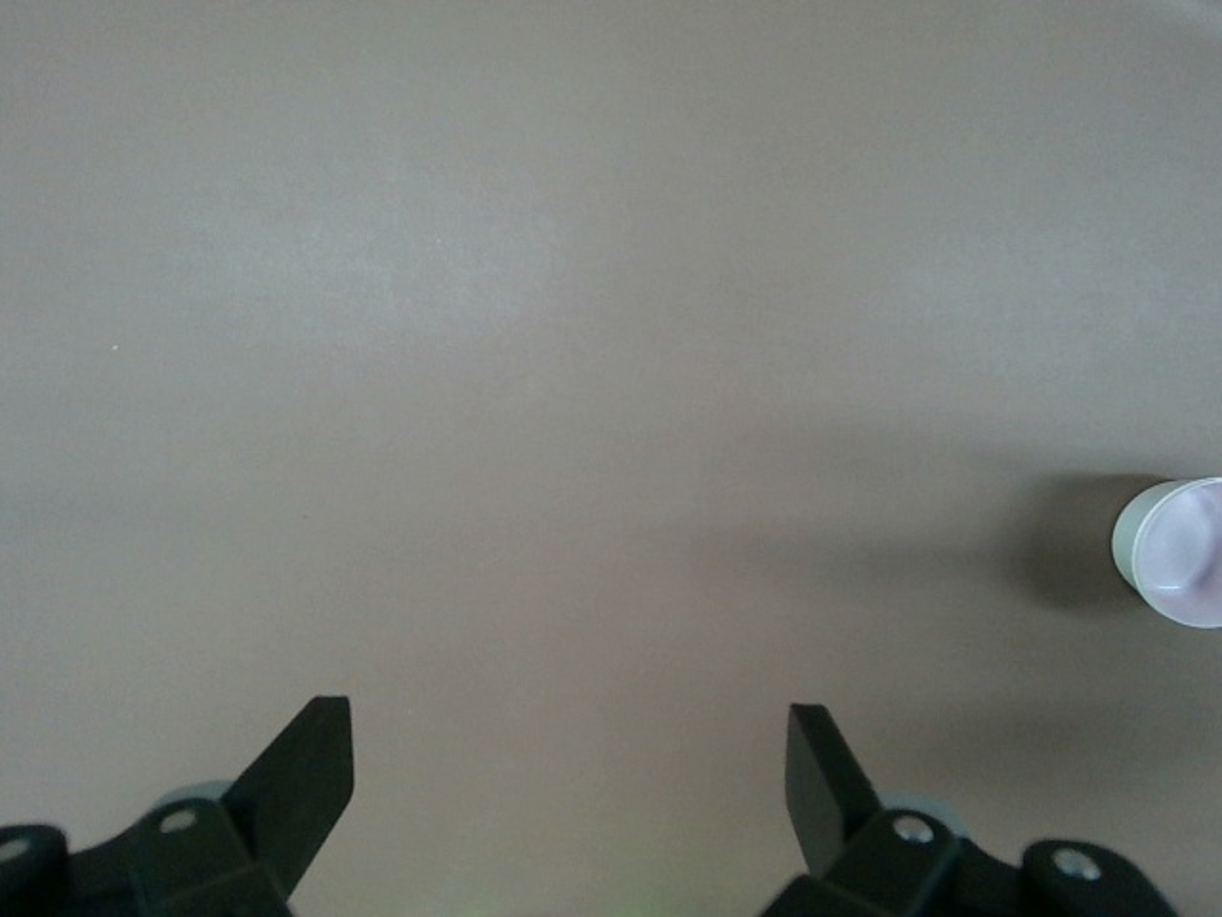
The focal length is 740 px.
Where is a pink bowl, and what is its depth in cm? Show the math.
Pixel: (1188, 553)
Edge pixels: (1166, 482), (1166, 616)
Apparent size = 616 - 482 = 134 px
Actual size: about 10.6 cm
Distance from the camera = focal length * actual size / apparent size = 740 * 10.6 / 134 = 58.5 cm
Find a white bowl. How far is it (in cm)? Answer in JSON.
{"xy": [1127, 541], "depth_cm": 59.0}
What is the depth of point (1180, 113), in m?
0.567
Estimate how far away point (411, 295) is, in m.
0.599
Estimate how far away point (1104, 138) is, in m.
0.571
